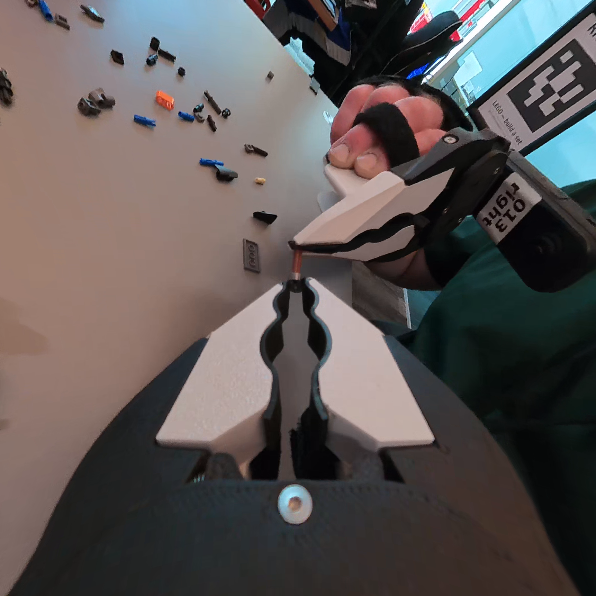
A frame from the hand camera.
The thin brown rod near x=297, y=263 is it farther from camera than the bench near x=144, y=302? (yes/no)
No
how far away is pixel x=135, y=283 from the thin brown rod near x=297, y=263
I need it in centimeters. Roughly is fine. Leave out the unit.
11
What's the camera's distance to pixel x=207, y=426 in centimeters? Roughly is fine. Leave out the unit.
6
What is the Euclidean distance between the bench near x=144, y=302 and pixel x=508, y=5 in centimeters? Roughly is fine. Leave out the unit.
451
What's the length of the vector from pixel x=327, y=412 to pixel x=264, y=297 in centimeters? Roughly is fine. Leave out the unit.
6
